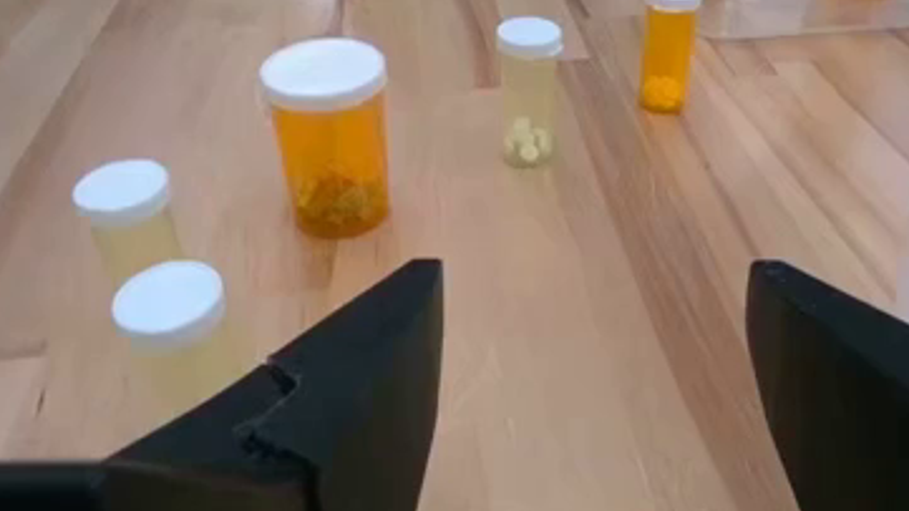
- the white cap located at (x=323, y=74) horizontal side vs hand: Left.
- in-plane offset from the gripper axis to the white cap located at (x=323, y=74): Left: 0.087 m, down: 0.023 m.
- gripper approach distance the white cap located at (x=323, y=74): 0.193 m.
